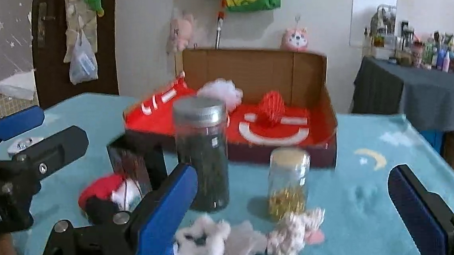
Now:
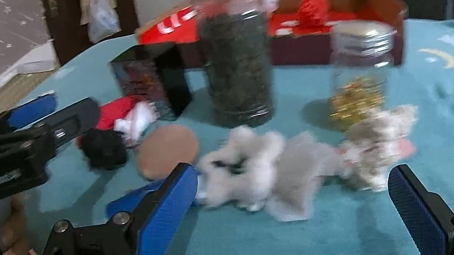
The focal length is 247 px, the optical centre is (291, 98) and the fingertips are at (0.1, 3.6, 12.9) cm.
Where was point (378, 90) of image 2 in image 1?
[299, 198]
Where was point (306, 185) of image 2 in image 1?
out of view
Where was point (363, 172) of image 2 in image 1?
[279, 252]
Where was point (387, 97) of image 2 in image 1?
[308, 201]
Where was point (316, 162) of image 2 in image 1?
[251, 243]
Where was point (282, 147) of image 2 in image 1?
[230, 231]
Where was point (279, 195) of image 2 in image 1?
out of view
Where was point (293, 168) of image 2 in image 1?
[236, 245]
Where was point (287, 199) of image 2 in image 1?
out of view
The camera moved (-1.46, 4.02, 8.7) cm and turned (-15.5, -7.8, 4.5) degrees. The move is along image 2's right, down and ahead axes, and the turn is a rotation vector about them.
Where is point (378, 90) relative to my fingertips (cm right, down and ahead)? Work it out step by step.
Match in image 1: (299, 198)
Lens distortion: small
Corrected for the turn = (299, 198) rotated by (15.5, 7.8, -4.5) degrees = (336, 125)
Disparity in x = 336 - 378 = -42 px
Pixels from centre = 336 - 291 = 45 px
Depth = (focal length × move right - pixels from centre × move ahead) / disparity = (247 × (-1.46) - 45 × 8.7) / (-42) = (-360.62 - 391.5) / (-42) = -752.12 / (-42) = 17.9 cm
Right of the camera ≈ 6.6 cm
Down from the camera ≈ -0.6 cm
Offset = (right, down, depth) - fingertips = (6.6, -0.6, 17.9) - (0.1, 3.6, 12.9) = (6.5, -4.2, 5.0) cm
Would closing now pinch that exact spot? no
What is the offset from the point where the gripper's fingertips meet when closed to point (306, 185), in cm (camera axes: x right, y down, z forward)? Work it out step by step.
Match in image 1: out of view, so can't triangulate
Depth ≈ 13.0 cm
Right of the camera ≈ 0.8 cm
Down from the camera ≈ 4.8 cm
Offset = (right, down, depth) - fingertips = (0.8, 4.8, 13.0) - (0.1, 3.6, 12.9) = (0.7, 1.2, 0.1) cm
Would closing now pinch that exact spot? maybe
